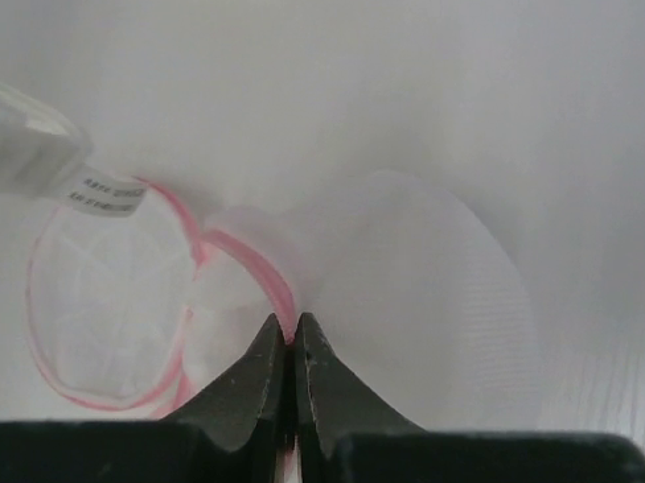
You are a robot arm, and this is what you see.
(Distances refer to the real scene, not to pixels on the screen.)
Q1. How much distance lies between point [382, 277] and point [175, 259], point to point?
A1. The Euclidean distance from point [382, 277] to point [175, 259] measures 14.4 centimetres.

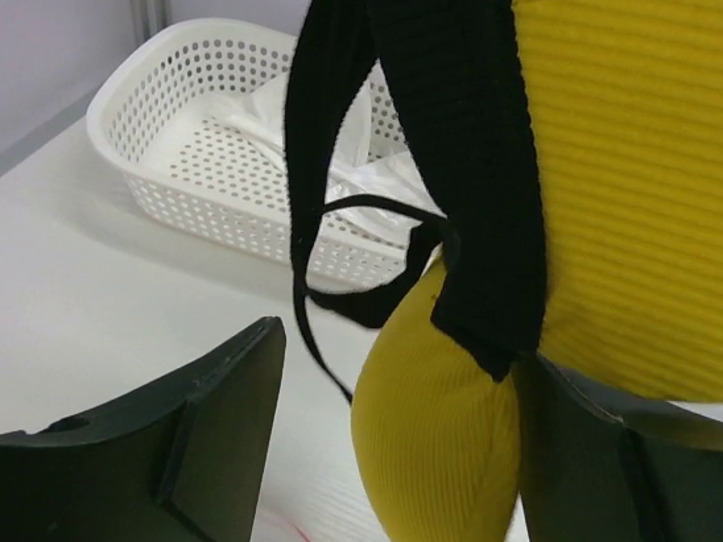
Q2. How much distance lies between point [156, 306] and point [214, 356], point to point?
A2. The Euclidean distance from point [156, 306] to point [214, 356] measures 33.3 centimetres.

